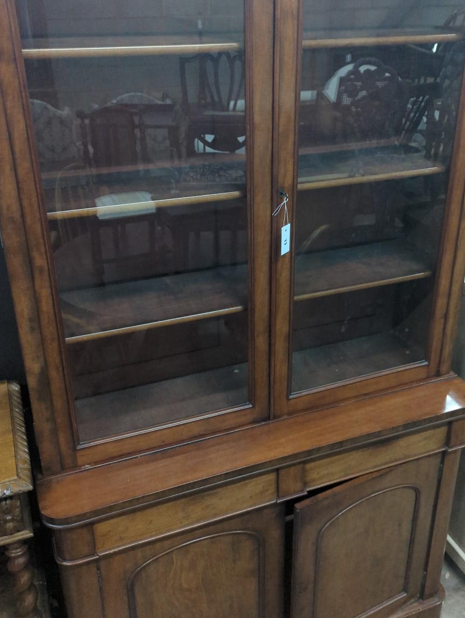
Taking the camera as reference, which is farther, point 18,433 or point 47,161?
point 18,433

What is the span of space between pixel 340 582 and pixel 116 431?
0.70m

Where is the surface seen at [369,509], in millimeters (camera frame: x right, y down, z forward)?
(324, 471, 1494)

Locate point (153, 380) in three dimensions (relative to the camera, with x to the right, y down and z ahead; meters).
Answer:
(-0.17, 0.16, 1.42)

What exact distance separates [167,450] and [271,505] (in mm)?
269

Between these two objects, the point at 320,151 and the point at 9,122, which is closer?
the point at 9,122

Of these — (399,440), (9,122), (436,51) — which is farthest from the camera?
(399,440)

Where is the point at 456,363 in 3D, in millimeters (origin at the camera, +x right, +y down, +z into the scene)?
(616, 149, 1705)

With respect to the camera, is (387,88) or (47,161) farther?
(387,88)

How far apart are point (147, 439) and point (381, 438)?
51cm

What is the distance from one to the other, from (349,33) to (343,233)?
0.43 m

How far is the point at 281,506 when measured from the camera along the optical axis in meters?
1.40

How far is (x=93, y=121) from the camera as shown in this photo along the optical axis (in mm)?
1117

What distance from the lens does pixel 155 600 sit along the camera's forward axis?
1.38m

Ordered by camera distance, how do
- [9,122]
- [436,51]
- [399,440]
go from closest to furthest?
1. [9,122]
2. [436,51]
3. [399,440]

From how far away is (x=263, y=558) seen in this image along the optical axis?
57.0 inches

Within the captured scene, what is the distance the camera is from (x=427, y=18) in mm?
1183

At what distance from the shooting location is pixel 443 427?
148 centimetres

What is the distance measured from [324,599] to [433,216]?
0.95 metres

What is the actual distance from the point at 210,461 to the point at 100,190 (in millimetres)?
573

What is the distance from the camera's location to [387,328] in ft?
5.01

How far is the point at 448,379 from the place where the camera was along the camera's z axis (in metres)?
1.52

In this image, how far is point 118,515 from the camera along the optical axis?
1.23 m
